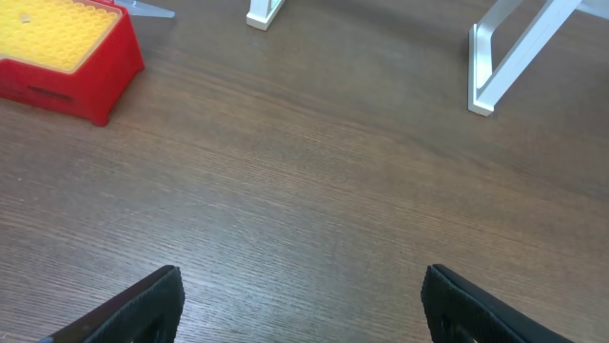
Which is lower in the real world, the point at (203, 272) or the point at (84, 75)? It's the point at (203, 272).
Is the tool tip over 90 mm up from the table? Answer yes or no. yes
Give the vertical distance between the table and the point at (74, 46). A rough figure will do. Its height is 57 mm.
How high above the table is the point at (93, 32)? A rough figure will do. Its height is 58 mm.
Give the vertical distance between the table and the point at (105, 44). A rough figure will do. Its height is 56 mm.
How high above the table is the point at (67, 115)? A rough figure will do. It's 0 mm up.
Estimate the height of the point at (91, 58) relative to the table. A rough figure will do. It's 57 mm up.
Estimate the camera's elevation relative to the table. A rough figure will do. The camera is at 245 mm.
